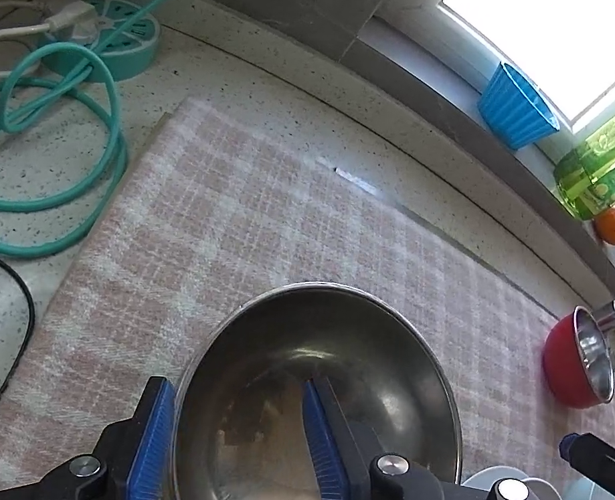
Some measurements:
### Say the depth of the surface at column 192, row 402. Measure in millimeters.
About 142 millimeters from the camera.

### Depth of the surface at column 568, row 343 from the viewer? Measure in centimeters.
The camera is 35.1 centimeters from the surface at column 568, row 343.

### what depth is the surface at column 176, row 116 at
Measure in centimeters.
Estimated at 27.3 centimeters.

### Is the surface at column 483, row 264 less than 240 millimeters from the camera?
no

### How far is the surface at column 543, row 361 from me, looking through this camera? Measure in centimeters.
38.2 centimeters.

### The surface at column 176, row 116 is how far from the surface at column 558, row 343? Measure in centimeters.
Somewhere around 41.4 centimeters.

